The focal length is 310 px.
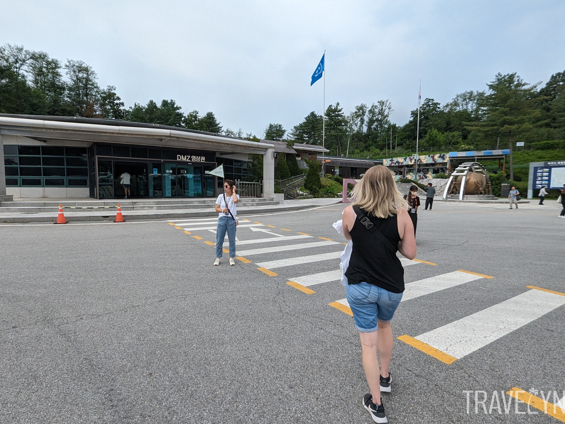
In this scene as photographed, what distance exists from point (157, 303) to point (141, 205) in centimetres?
1420

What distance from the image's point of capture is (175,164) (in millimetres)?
21443

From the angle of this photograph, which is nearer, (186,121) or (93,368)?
(93,368)

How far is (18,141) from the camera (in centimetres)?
1880

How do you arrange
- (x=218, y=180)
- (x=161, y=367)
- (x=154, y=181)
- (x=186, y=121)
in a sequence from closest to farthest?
(x=161, y=367) < (x=154, y=181) < (x=218, y=180) < (x=186, y=121)

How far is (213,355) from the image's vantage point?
304cm

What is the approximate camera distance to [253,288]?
200 inches

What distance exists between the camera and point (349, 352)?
3186 mm

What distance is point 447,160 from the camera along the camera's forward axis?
182 feet

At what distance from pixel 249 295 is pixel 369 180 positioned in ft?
9.91

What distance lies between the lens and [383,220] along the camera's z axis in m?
2.36

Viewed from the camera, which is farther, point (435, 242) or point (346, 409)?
point (435, 242)

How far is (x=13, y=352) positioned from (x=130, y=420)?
71.8 inches

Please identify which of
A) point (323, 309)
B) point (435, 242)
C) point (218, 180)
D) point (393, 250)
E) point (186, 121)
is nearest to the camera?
point (393, 250)

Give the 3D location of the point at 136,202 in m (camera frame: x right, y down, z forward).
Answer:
(-8.46, -0.58, 17.28)

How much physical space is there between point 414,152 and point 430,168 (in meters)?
14.0

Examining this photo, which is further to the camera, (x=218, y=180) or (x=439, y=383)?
(x=218, y=180)

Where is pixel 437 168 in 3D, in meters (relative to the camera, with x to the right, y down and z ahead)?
(28.79, -8.26, 58.75)

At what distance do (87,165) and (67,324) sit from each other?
2043 cm

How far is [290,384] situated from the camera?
2.64m

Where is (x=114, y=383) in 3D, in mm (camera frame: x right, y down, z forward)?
(-1456, 1475, 2574)

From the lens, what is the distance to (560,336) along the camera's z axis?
357 cm

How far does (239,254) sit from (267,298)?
302 cm
